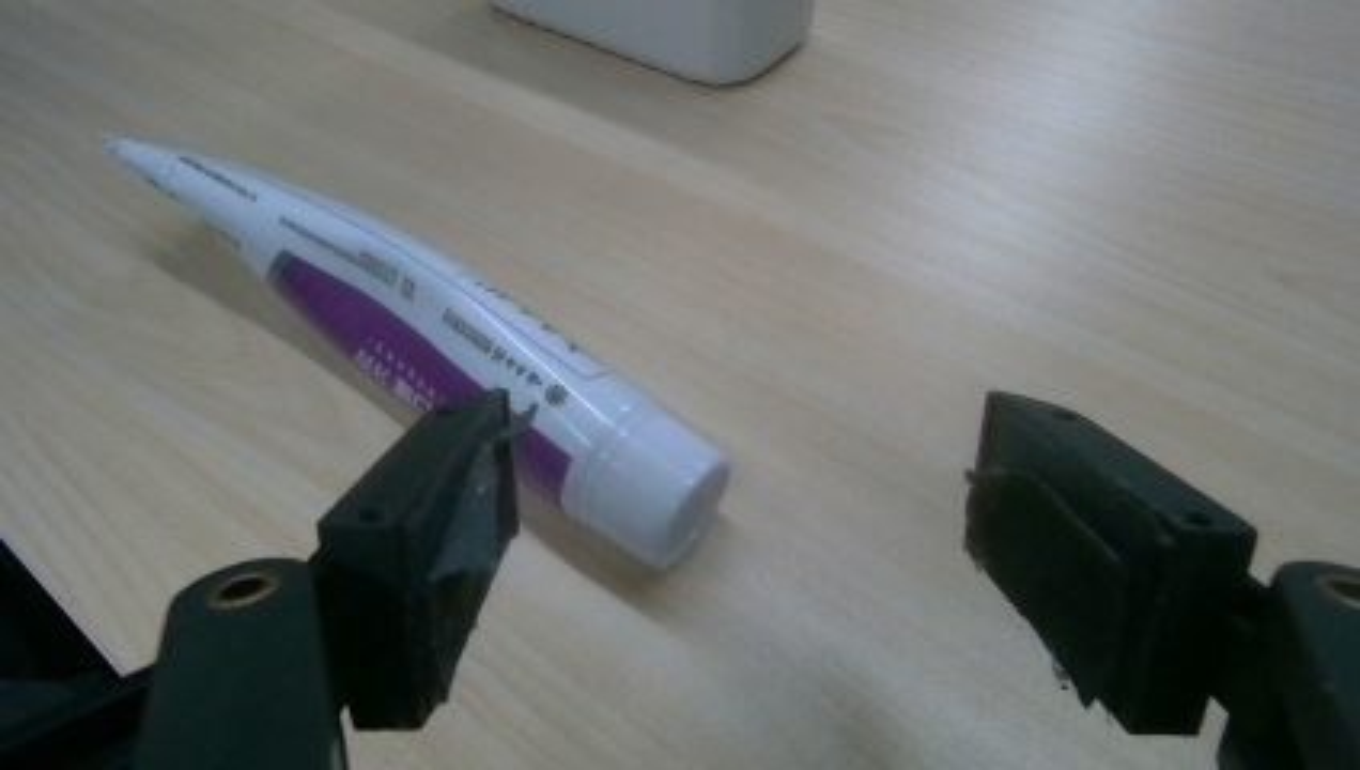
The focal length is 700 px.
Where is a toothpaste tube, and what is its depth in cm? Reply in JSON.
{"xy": [434, 344], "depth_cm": 15.7}
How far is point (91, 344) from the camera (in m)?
0.194
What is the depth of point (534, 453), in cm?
14.2
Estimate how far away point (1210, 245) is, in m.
0.210
